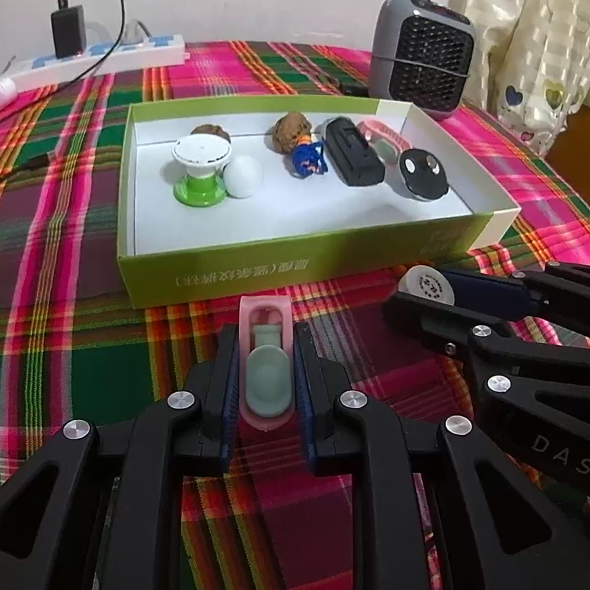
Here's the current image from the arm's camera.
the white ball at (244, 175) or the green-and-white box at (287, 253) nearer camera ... green-and-white box
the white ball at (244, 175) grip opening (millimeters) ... 24
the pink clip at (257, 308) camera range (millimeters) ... 113
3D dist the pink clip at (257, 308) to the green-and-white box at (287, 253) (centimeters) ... 3.6
